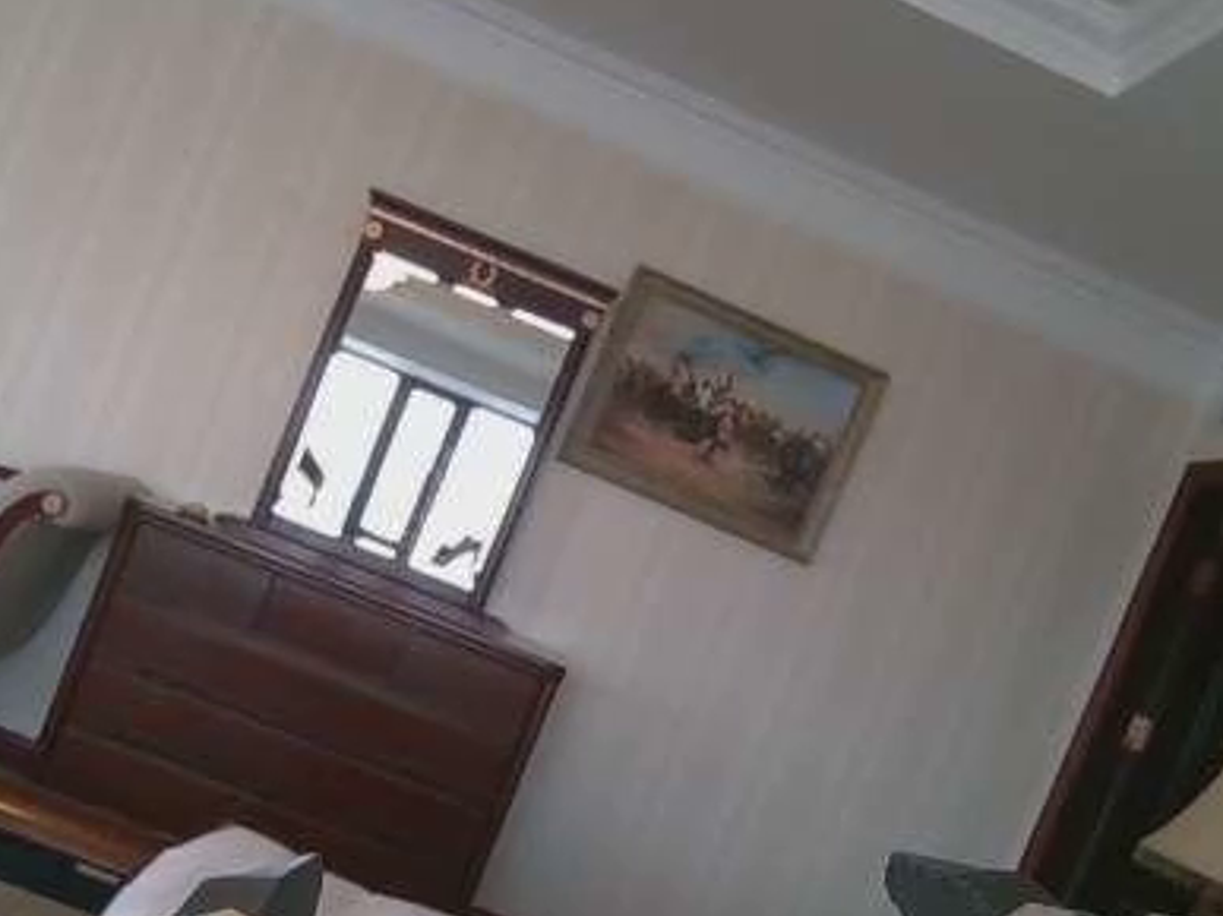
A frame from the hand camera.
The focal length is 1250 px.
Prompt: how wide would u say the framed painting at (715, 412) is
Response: Edge to edge, the framed painting at (715, 412) spans 0.81 metres.

